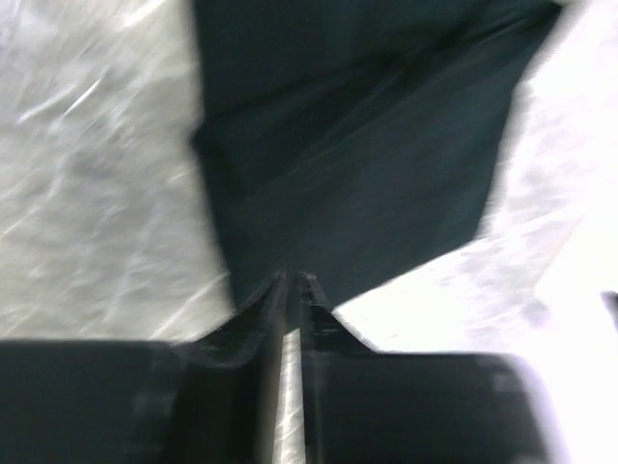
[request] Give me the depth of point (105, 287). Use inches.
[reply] 7.9 inches
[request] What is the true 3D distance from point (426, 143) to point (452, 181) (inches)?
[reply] 2.4 inches
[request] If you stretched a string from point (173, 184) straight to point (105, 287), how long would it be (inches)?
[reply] 2.6 inches
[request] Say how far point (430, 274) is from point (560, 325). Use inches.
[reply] 22.7 inches
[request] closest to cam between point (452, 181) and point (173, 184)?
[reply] point (173, 184)
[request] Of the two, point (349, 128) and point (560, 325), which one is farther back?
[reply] point (560, 325)
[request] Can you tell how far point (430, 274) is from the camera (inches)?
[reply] 15.7 inches
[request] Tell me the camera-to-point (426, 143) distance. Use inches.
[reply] 11.3 inches
